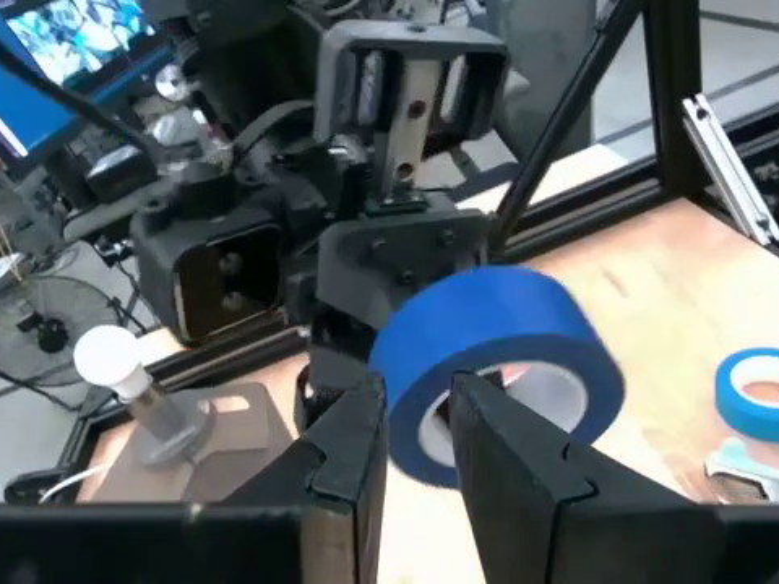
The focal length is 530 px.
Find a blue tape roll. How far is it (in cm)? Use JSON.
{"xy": [774, 422], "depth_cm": 32.3}
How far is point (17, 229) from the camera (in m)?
3.973
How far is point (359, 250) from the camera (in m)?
0.166
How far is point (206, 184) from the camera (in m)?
0.180
